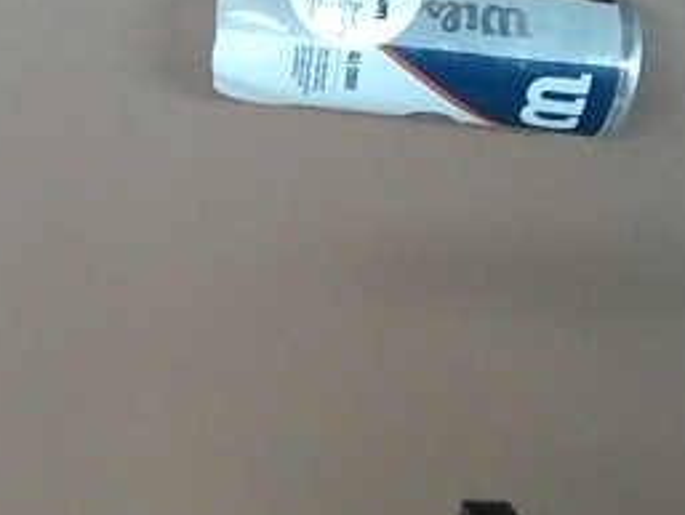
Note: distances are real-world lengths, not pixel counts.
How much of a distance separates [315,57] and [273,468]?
278 mm

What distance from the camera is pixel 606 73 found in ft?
1.750

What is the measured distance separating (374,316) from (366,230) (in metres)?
0.054

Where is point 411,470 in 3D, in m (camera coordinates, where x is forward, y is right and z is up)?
(0.673, 0.041, -0.133)

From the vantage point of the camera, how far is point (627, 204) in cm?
63.0

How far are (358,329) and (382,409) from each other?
0.055 metres

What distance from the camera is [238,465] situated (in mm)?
666

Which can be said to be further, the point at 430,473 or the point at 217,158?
the point at 430,473

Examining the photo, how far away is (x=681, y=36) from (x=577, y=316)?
17.5 centimetres

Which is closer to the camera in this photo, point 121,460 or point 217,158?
point 217,158

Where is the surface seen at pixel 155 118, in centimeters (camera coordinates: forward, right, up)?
(60.0, -11.1, 8.2)

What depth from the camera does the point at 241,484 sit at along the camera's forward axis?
26.38 inches

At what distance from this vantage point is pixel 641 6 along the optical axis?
1.957 ft

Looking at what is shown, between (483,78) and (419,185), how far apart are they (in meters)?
0.105

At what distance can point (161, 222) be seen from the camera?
61.8 cm

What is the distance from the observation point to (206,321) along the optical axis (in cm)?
63.8

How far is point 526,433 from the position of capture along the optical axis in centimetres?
66.9

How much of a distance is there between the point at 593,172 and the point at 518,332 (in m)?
0.106

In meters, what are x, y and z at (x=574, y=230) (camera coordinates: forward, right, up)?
(0.632, 0.135, 0.017)

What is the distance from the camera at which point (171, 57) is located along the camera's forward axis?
0.590 m
